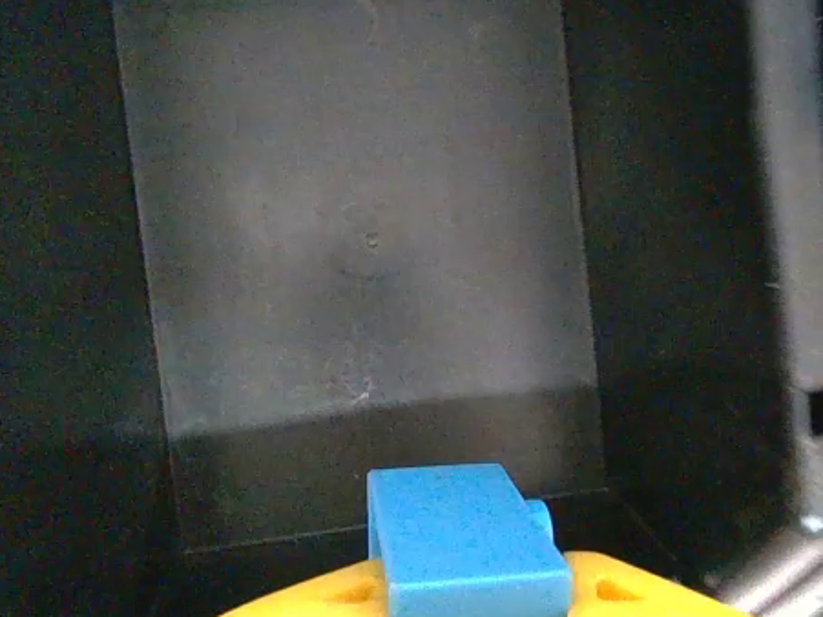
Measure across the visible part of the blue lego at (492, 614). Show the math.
Physical span ≈ 1.8 cm
Edge pixels: (389, 614), (566, 614)
Span in the image = 566 - 389 = 177 px
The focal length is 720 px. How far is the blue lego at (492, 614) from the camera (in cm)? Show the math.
Distance from the camera = focal length · physical span / span in the image = 720 · 1.8 / 177 = 7.3 cm
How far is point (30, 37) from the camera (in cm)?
11.0
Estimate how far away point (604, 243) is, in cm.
15.6
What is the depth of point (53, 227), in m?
0.112
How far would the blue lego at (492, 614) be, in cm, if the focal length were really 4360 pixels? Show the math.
Distance from the camera = focal length · physical span / span in the image = 4360 · 1.8 / 177 = 44.3 cm
